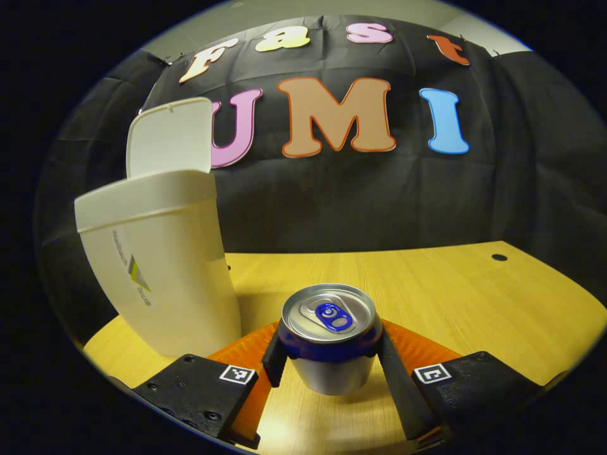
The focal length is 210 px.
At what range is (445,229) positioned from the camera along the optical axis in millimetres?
516

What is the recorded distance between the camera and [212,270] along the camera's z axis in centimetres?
23.6

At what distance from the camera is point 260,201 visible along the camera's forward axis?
0.62 m

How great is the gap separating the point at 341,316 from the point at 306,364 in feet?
0.14

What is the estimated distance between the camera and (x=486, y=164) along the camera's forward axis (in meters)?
0.40

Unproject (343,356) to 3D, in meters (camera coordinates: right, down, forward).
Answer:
(0.018, 0.079, 0.086)

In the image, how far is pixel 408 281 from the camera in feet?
1.27

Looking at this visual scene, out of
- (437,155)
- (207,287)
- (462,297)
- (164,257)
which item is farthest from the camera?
(437,155)

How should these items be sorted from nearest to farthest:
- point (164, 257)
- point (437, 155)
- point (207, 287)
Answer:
point (164, 257) → point (207, 287) → point (437, 155)

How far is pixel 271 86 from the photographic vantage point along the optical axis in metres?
0.48

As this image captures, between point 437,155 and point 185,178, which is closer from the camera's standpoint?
point 185,178

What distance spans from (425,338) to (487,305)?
31.1 centimetres

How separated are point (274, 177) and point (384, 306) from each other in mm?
494

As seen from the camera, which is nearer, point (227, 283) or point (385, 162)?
point (227, 283)

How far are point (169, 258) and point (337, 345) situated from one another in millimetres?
187

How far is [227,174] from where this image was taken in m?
0.61

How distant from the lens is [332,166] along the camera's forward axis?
0.54 meters

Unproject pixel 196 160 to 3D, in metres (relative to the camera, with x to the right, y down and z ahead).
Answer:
(-0.204, -0.139, 0.318)

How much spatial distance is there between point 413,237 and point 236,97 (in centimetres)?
79.7

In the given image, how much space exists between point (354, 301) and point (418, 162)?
54.2cm

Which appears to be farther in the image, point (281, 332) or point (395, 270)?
point (395, 270)

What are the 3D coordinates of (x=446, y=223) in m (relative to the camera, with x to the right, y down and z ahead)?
(0.444, -0.016, 0.509)

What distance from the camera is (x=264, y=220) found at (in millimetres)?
645
